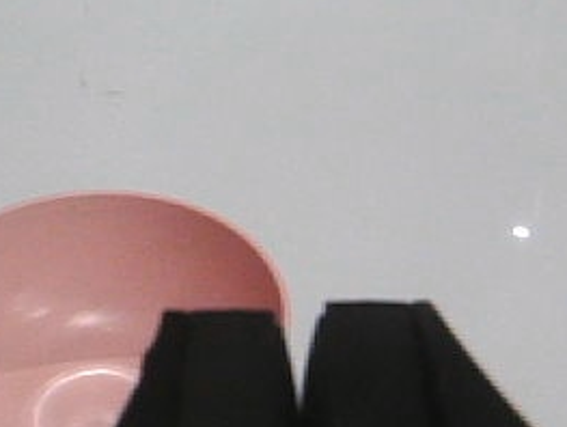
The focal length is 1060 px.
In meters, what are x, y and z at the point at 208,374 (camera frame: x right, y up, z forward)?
(-0.007, -0.016, 0.106)

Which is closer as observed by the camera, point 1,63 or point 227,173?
point 227,173

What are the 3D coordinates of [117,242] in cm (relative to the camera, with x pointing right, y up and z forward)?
(-6.6, -1.1, 42.8)

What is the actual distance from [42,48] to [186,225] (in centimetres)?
25.3

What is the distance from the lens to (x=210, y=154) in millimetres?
558

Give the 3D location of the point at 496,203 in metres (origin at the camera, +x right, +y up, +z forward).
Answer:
(0.109, 0.005, 0.545)

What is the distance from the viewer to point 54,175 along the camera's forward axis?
531 mm

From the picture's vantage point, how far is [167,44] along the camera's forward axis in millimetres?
650

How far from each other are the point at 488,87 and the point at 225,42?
6.48 inches

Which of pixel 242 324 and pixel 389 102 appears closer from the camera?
pixel 242 324

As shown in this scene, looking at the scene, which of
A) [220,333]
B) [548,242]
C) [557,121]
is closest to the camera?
[220,333]

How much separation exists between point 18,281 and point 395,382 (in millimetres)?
326

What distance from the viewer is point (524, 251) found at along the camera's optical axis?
1.695ft

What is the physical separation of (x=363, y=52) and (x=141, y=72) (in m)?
0.141

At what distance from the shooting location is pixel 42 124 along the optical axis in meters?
0.567

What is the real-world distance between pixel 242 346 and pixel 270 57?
0.546 m

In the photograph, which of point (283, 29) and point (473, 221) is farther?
point (283, 29)

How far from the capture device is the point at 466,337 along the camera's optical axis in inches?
18.33

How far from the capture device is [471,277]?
1.630ft

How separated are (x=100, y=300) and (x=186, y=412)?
1.096 ft

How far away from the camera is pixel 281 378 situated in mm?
107

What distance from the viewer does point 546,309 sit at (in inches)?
19.05

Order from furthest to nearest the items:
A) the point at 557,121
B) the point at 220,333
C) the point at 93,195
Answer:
the point at 557,121 → the point at 93,195 → the point at 220,333
